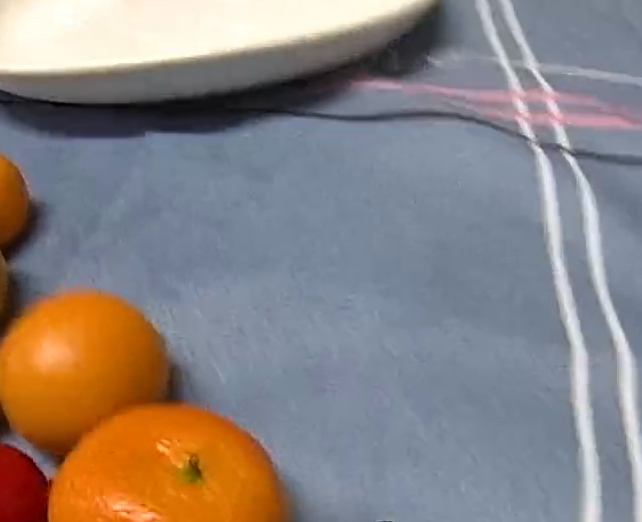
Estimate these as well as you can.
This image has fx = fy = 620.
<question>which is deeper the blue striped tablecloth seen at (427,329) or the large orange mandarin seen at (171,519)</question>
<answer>The blue striped tablecloth</answer>
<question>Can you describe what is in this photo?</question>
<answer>Several orange fruits sit on a blue-grey cloth, with part of something red beside them. A pale, rounded dish is partly visible at the top left. The cloth has white and pink lines, and a thin dark line runs across it near the top.</answer>
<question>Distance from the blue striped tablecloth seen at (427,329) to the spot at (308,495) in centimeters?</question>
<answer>Approximately 5.4 cm</answer>
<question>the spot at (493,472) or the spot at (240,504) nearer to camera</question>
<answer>The spot at (240,504)</answer>
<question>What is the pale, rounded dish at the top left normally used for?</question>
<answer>Holding or serving food</answer>
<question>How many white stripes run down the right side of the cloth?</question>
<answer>Two</answer>
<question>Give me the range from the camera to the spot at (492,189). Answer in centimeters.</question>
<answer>Approximately 19.5 cm</answer>
